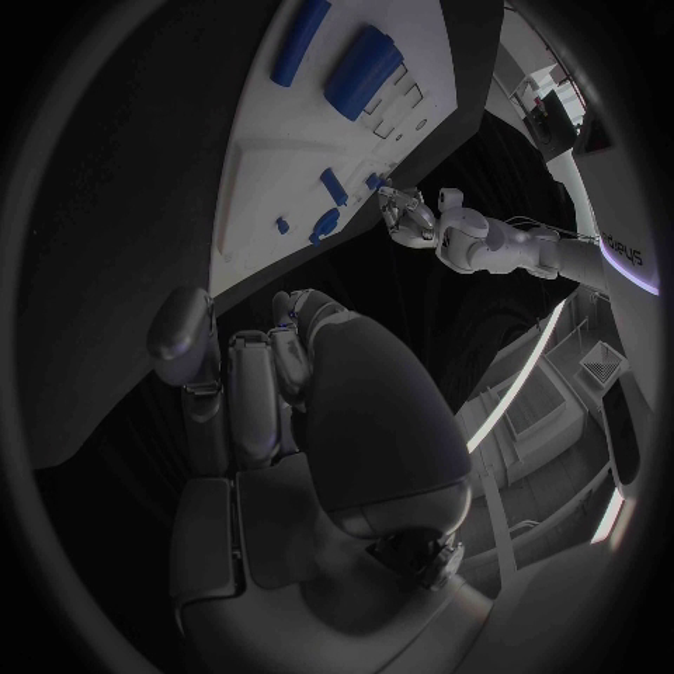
Find the depth of point [355, 289]. I need it in cm. Round it. Digits only.
92
How far away from the viewer does point [327, 152] sit, in cm? Round it. Digits only.
16
Give the 3D distance separating point [327, 152] and point [200, 259]. I need it in cm. Round it. Digits only.
17
I'd like to know how much farther point [385, 146] is than point [212, 233] from where the camera is. I need it in cm. Round it. Digits only.
6
Find the real distance, not the image one, between point [355, 289] and point [385, 146]. I need it in cm. Round it. Digits only.
69
please estimate depth for point [311, 184]
I need it in cm. Round it. Digits only.
19
How far back from the lens is point [200, 259], in cm? Round it. Digits only.
18
